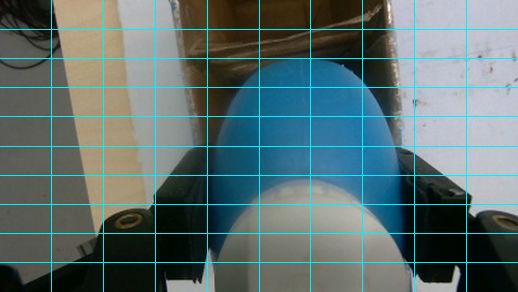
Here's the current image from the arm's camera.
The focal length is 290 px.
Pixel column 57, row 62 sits 107.6 centimeters from the camera.
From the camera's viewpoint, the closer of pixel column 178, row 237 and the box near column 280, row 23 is pixel column 178, row 237.
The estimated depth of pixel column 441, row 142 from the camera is 29.2 centimeters.
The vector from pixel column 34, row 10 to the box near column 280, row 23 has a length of 115.0 centimeters.
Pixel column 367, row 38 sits 15.8 centimeters from the camera.
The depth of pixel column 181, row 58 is 15.4 centimeters.
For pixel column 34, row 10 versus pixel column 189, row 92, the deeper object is pixel column 34, row 10.
